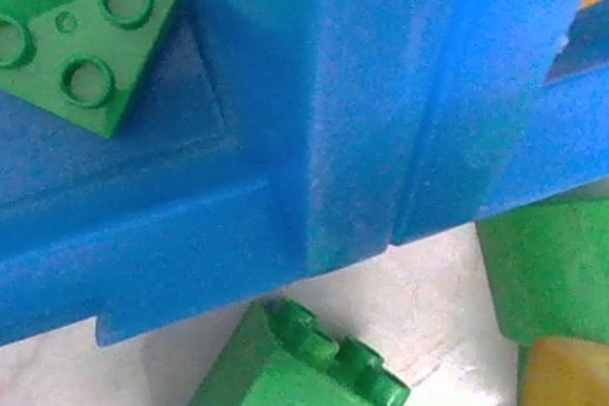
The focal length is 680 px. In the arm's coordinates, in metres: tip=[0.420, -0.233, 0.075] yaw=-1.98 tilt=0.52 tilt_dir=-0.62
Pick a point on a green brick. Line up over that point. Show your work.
Green brick: at (23, 0)
Where the gripper would land: (222, 299)
Offset right in the image ≈ -0.036 m
Offset up in the image ≈ 0.058 m
Image right, in the arm's axes = (cos(yaw), sin(yaw)) = (cos(-1.98), sin(-1.98)) = (-0.398, -0.917)
Image up, in the arm's axes = (-sin(yaw), cos(yaw)) = (0.917, -0.398)
Move = offset right × image right + offset up × image up = -0.036 × (-0.398, -0.917) + 0.058 × (0.917, -0.398) = (0.068, 0.010) m
Target = tip + move = (0.420, -0.233) + (0.068, 0.010) = (0.488, -0.223) m
Length of the move = √(0.068² + 0.010²) = 0.069 m
Already lined up (within 0.02 m)? 0.069 ≥ 0.02, so no
